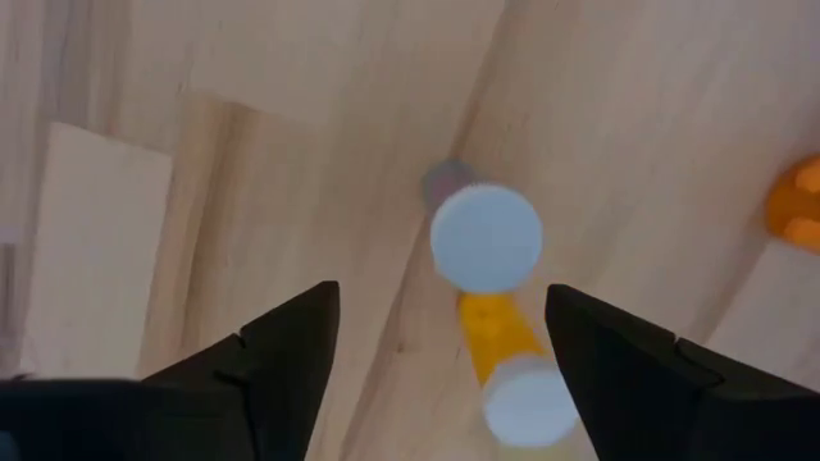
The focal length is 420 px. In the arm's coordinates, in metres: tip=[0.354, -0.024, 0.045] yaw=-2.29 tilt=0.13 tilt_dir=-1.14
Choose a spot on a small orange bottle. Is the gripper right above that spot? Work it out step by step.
Small orange bottle: at (493, 336)
Where the gripper would land: (432, 252)
Error right in the image ≈ 0.016 m
Error up in the image ≈ -0.019 m
Image right, in the arm's axes = (cos(yaw), sin(yaw)) = (cos(-2.29), sin(-2.29)) = (-0.659, -0.752)
Image up, in the arm's axes = (-sin(yaw), cos(yaw)) = (0.752, -0.659)
Move = error right × image right + error up × image up = 0.016 × (-0.659, -0.752) + (-0.019) × (0.752, -0.659) = (-0.025, 0.000) m
Goal = tip + move = (0.354, -0.024) + (-0.025, 0.000) = (0.329, -0.024) m
Length of the move = √((-0.025)² + 0.000²) = 0.025 m
Lined up (within 0.02 m)? 0.025 ≥ 0.02, so no
